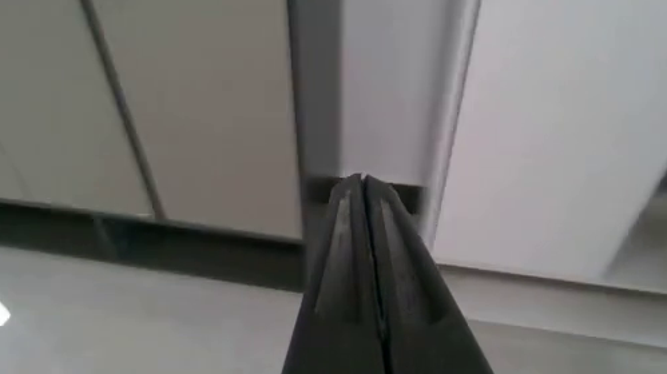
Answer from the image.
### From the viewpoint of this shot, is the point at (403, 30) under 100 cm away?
Yes

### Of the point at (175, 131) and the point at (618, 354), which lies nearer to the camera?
The point at (175, 131)

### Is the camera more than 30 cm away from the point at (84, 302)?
Yes

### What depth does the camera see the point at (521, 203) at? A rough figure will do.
51 cm

